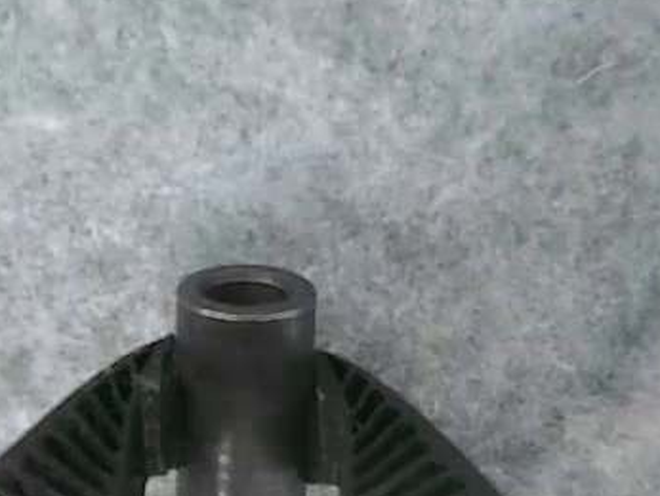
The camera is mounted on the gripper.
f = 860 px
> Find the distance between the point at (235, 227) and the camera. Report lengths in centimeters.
It's 12.8cm away.
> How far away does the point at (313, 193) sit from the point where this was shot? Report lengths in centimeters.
Looks like 12.8cm.
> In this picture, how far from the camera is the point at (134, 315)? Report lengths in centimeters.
It's roughly 12.9cm from the lens.
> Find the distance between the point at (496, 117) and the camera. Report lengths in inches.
Its depth is about 5.1in.
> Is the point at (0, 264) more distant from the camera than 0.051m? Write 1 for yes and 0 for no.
1
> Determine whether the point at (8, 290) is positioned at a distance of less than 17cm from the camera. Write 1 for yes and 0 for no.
1
